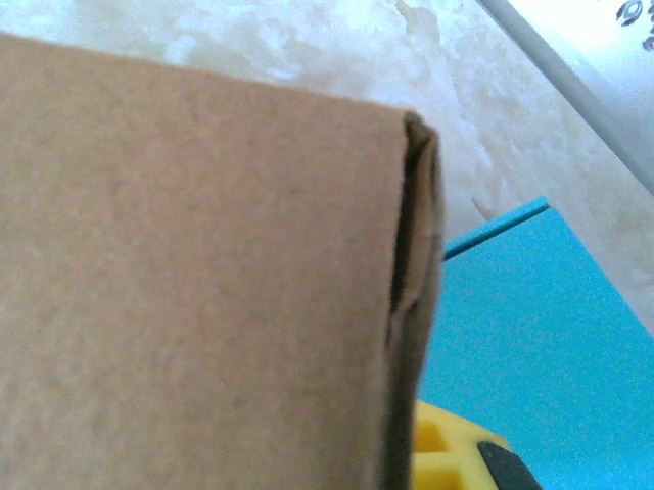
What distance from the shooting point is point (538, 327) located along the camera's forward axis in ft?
0.558

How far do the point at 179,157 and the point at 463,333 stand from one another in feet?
0.473

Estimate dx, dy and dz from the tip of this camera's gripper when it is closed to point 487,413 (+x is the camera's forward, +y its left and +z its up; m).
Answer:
(0.060, -0.061, -0.028)

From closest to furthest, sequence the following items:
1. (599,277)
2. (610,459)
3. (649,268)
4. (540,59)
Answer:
(610,459) < (599,277) < (649,268) < (540,59)

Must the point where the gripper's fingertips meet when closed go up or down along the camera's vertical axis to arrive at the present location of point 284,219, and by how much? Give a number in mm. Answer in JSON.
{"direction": "up", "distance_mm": 39}

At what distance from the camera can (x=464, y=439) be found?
0.211 ft

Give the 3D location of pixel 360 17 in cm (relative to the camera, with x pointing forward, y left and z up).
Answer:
(26.8, -2.2, 15.6)

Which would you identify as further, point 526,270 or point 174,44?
point 174,44

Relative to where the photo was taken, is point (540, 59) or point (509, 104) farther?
point (540, 59)

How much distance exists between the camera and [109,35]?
22.9 cm

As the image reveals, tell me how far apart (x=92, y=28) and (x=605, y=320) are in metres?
0.308

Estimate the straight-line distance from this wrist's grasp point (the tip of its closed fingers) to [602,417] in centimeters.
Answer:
13.2

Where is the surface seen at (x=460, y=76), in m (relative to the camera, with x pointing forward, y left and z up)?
(0.263, -0.087, 0.114)

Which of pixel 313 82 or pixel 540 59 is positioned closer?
pixel 313 82

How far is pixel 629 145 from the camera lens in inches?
10.72

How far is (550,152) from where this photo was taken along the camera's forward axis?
250 mm

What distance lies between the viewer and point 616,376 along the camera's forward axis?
0.547 ft

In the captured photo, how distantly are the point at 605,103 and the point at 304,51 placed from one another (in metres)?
0.211

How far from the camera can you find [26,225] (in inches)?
1.72

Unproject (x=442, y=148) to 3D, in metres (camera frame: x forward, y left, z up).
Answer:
(0.237, -0.068, 0.060)

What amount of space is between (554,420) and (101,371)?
17.0 centimetres

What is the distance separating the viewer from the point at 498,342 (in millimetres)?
165

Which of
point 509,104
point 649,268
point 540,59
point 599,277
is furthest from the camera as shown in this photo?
point 540,59

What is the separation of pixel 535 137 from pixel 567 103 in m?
0.044

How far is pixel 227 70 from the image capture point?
23.3 centimetres

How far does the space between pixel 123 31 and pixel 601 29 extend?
30.3 cm

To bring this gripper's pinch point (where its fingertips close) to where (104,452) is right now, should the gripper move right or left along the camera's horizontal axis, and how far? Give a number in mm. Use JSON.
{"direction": "left", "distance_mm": 23}
